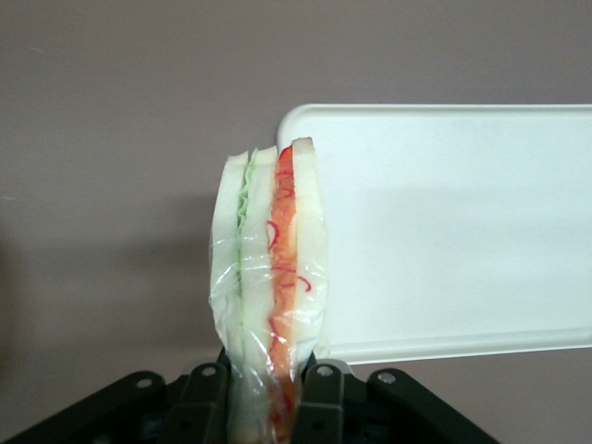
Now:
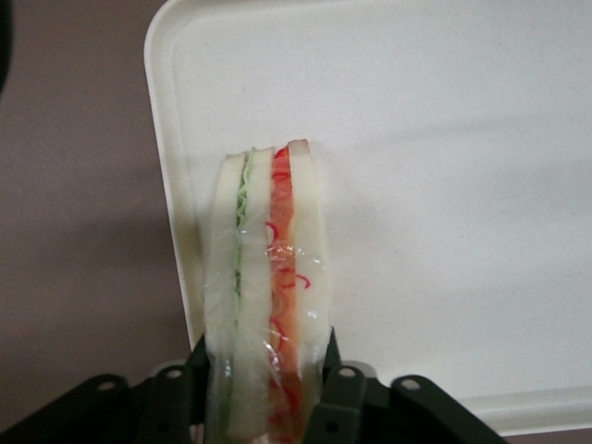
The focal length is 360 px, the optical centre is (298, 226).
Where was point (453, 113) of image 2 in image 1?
[434, 177]
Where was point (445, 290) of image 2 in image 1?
[424, 273]
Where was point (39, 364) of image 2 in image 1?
[182, 304]
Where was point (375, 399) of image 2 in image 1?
on the gripper
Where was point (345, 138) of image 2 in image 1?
[377, 185]
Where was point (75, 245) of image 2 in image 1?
hidden
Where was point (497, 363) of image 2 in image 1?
[449, 317]
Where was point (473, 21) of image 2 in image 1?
[446, 132]
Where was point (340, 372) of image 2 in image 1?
on the gripper
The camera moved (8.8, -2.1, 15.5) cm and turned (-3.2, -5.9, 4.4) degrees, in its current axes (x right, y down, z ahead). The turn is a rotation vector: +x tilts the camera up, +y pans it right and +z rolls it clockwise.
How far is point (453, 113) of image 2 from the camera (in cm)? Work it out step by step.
In image 1: (434, 177)
Lens distortion: small
With the camera's turn undone = (434, 177) rotated by (3.2, 5.9, -4.4) degrees = (475, 141)
Parallax in y = 141 - 113 = 28 px
Pixels from centre = 141 - 226 = -85 px
Depth = (focal length · move down - pixels from centre · move ahead) / parallax = (360 · (-2.1) - (-85) · 15.5) / 28 = (-756 - (-1317.5)) / 28 = 561.5 / 28 = 20.1 cm
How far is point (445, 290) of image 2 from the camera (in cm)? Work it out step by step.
In image 1: (424, 273)
Lens distortion: small
With the camera's turn undone = (424, 273) rotated by (3.2, 5.9, -4.4) degrees = (469, 243)
Parallax in y = 243 - 290 = -47 px
Pixels from centre = 243 - 226 = 17 px
Depth = (focal length · move down - pixels from centre · move ahead) / parallax = (360 · (-2.1) - 17 · 15.5) / (-47) = (-756 - 263.5) / (-47) = -1019.5 / (-47) = 21.7 cm
